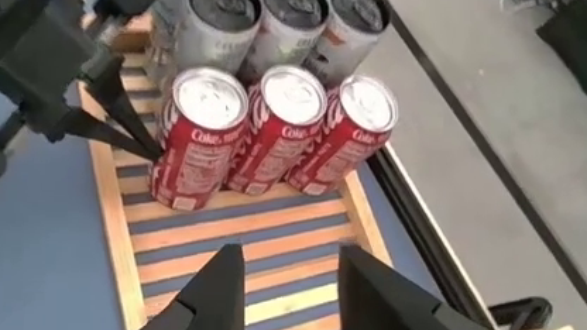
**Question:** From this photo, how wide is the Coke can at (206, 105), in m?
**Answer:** 0.059 m

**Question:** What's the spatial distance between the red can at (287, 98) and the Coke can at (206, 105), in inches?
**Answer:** 2.5 in

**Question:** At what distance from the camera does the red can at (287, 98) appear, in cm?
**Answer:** 34.5 cm

